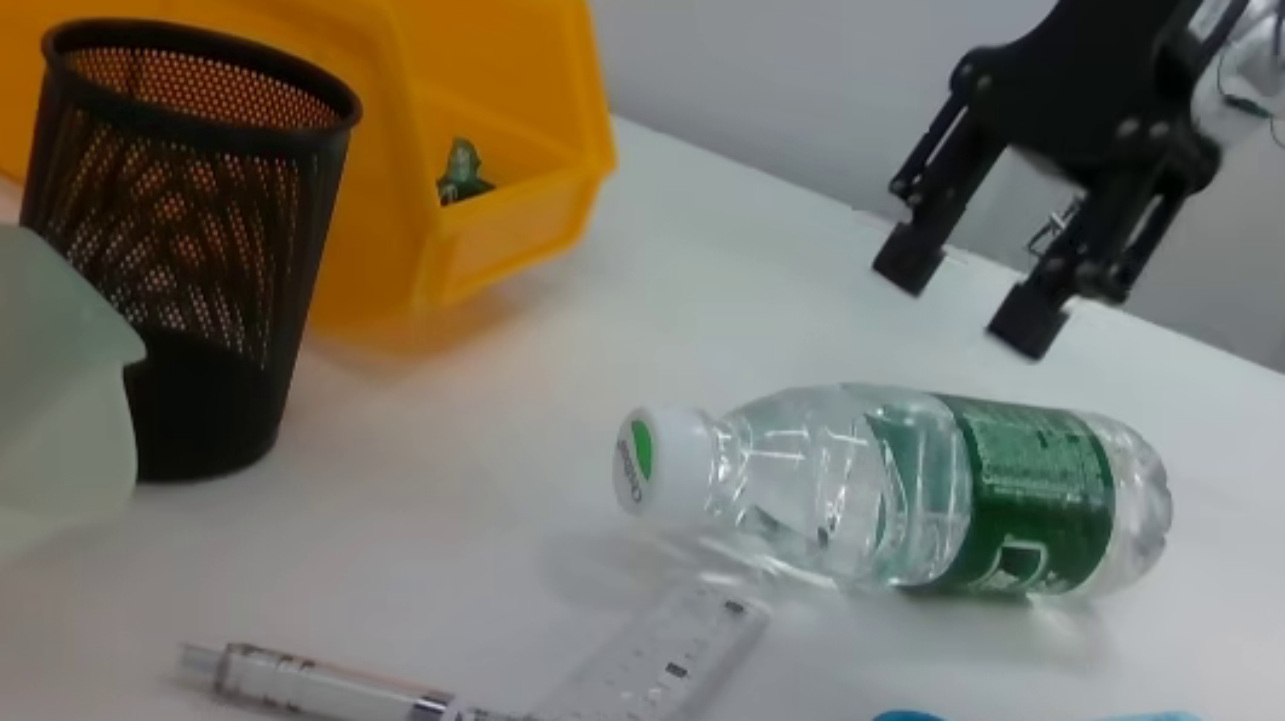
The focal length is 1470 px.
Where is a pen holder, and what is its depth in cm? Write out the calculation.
Pixel: (182, 235)
Endpoints: (20, 215), (313, 291)
Size in pixels = sqrt((313 - 20)^2 + (291 - 215)^2) = 303 px
Real size: about 7.7 cm
Depth = focal length * real size / size in pixels = 1470 * 7.7 / 303 = 37.4 cm
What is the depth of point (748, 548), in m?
0.46
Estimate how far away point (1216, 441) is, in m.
0.68
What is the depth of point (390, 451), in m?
0.45
